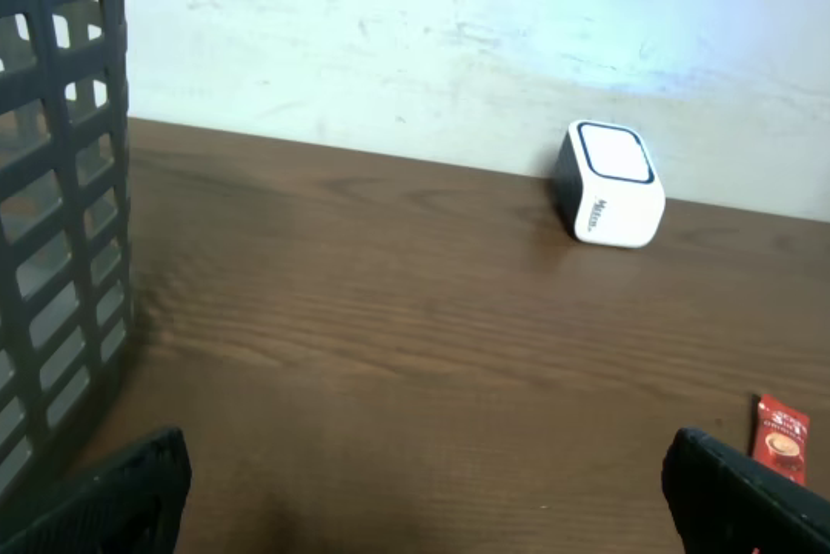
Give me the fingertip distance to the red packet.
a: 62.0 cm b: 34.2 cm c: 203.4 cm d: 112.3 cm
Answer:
b
